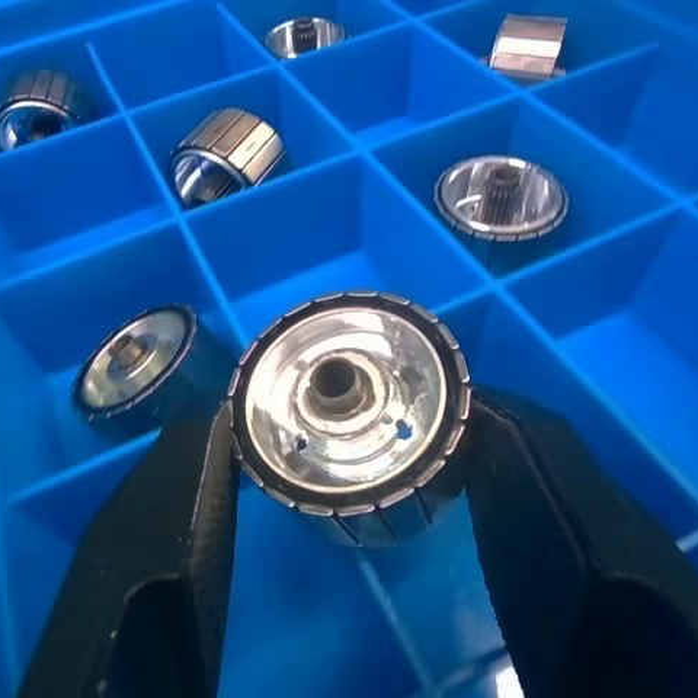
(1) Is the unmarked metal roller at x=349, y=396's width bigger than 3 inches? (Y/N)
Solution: N
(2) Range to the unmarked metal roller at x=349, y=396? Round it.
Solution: 4 inches.
